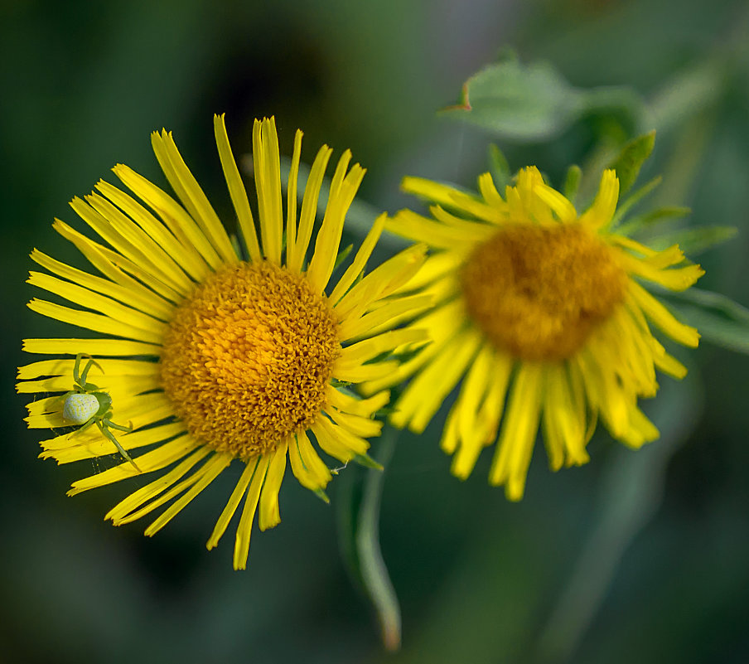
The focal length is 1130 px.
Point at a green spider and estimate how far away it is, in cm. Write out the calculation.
Pixel: (92, 406)
Edge pixels: (75, 356), (138, 472)
Size in the image = √((138 - 75)² + (472 - 356)²) = 132 px
Real size ≈ 1.1 cm
Depth = focal length · real size / size in the image = 1130 · 1.1 / 132 = 9.4 cm
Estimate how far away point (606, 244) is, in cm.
9.2
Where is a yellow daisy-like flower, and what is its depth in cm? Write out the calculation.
Pixel: (220, 335)
Edge pixels: (71, 494), (356, 166)
Size in the image = √((356 - 71)² + (494 - 166)²) = 435 px
Real size ≈ 3.5 cm
Depth = focal length · real size / size in the image = 1130 · 3.5 / 435 = 9.1 cm
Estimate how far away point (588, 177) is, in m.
0.11
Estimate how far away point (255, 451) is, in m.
0.09
